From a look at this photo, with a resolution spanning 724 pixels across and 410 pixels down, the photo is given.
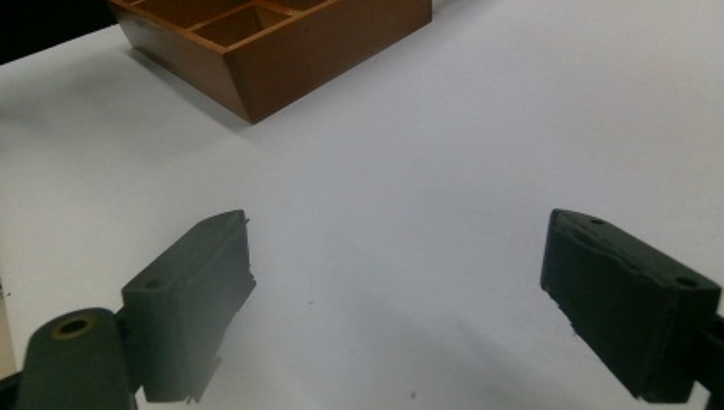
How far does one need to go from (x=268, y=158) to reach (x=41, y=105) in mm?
273

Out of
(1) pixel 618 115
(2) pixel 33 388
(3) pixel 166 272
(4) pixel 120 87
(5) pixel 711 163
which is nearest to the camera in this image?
(2) pixel 33 388

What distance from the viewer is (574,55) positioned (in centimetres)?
25.2

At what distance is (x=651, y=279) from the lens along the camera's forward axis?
0.063 metres

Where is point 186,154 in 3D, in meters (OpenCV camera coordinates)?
(-0.114, -0.033, 0.242)

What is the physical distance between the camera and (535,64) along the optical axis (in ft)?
0.825

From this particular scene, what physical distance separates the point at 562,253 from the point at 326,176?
0.139 m

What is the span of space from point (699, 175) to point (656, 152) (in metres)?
0.020

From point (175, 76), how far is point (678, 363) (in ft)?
1.236

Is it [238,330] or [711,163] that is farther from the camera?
[711,163]

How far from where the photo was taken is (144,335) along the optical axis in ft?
0.209

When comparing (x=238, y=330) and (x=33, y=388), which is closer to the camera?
(x=33, y=388)

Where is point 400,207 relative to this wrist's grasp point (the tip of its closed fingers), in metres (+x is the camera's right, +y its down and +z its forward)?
(0.010, -0.005, 0.068)

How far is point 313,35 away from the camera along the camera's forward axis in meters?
0.252

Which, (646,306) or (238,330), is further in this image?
(238,330)

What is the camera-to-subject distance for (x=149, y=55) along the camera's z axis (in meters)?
0.364

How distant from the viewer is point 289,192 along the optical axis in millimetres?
201

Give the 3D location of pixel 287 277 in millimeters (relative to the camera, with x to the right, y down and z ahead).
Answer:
(-32, 32, 162)

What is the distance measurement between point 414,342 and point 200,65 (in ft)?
0.763

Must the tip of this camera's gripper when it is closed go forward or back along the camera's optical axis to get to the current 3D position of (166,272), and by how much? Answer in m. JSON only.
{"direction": "back", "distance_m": 0.044}

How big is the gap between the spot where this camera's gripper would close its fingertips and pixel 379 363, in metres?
0.052

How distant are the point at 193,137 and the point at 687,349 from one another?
0.267 m

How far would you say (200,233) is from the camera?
0.082 m

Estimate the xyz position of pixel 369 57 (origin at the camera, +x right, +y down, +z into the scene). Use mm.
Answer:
(7, -118, 296)

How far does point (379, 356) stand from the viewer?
0.132m

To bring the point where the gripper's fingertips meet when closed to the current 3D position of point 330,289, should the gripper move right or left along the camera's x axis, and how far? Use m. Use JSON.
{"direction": "left", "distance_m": 0.022}

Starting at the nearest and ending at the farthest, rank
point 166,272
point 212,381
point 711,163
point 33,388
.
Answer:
point 33,388
point 166,272
point 212,381
point 711,163
